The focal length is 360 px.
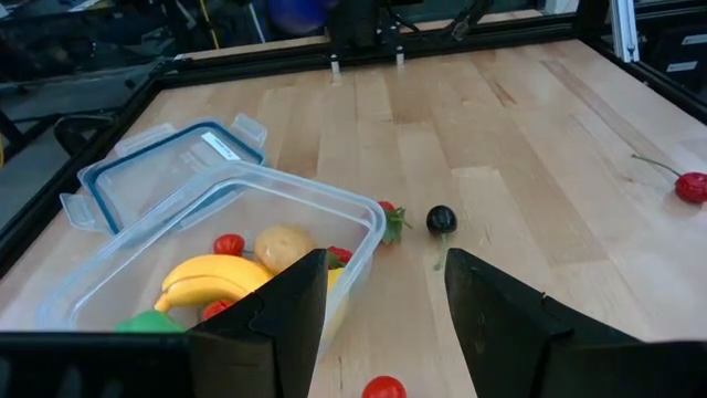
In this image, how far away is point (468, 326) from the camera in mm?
88

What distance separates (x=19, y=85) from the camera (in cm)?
301.3

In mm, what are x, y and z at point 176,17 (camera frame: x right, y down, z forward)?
(-1026, -1054, 2013)

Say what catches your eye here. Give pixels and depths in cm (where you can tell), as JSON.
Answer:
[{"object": "strawberry", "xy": [391, 217]}, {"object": "banana", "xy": [210, 275], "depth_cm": 26.0}]

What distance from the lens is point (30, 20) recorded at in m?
1.550

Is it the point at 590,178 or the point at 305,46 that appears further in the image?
the point at 305,46

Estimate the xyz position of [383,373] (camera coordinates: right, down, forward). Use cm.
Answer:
(1.7, 10.8, 22.7)

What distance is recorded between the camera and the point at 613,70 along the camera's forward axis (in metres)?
0.498

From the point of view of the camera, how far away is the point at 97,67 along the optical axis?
2.897 m

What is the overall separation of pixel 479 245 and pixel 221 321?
263mm

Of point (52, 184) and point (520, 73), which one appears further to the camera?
point (520, 73)

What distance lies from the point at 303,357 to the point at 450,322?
0.638 feet

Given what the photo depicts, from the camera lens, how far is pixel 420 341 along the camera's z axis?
0.786 feet

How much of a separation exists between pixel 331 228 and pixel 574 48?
0.517 meters

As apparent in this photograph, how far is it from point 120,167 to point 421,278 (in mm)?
381

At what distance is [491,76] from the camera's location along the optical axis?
0.518 metres

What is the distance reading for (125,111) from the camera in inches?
20.56

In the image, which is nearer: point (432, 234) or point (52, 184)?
point (432, 234)
